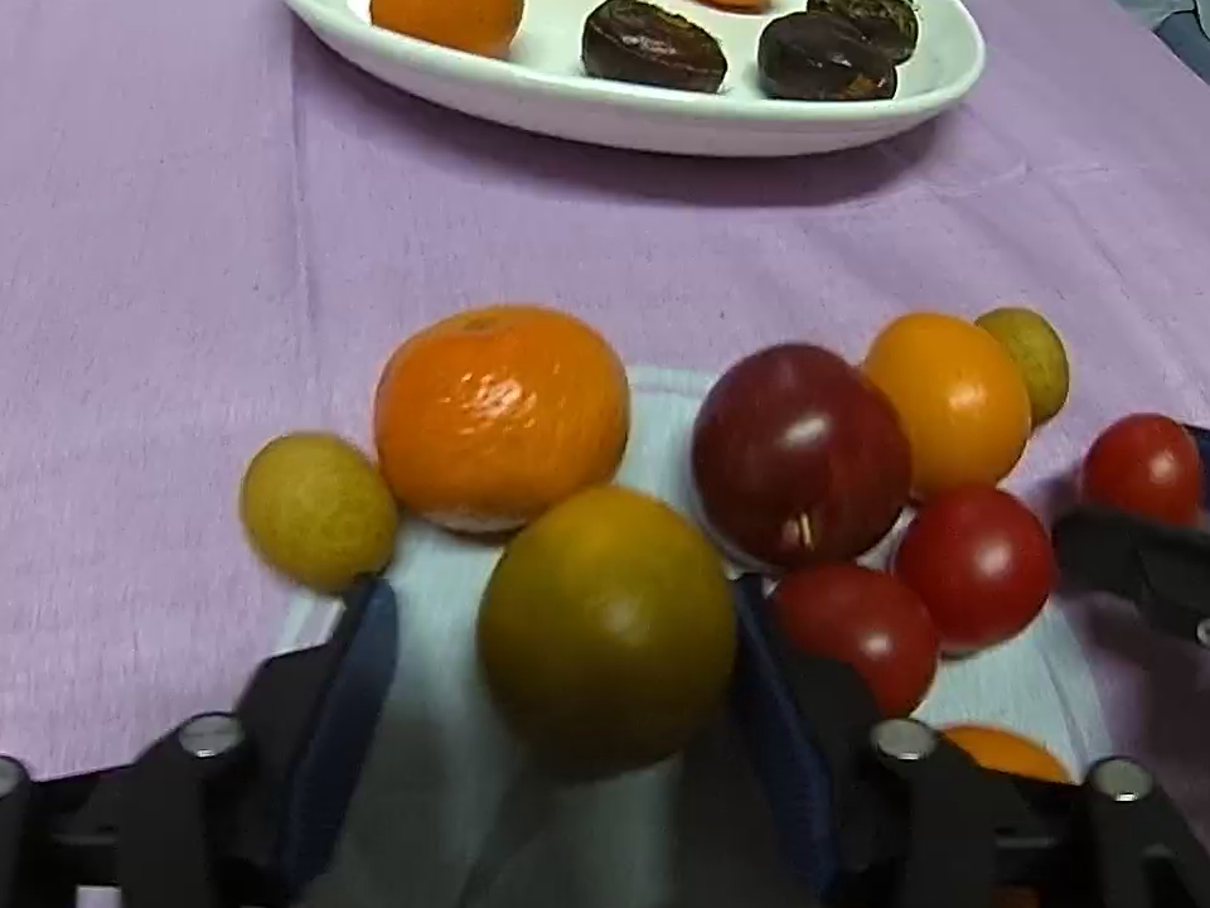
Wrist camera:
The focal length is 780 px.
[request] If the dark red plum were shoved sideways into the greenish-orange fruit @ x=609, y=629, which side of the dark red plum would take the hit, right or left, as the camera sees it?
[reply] left
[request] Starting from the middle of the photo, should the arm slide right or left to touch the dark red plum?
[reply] right
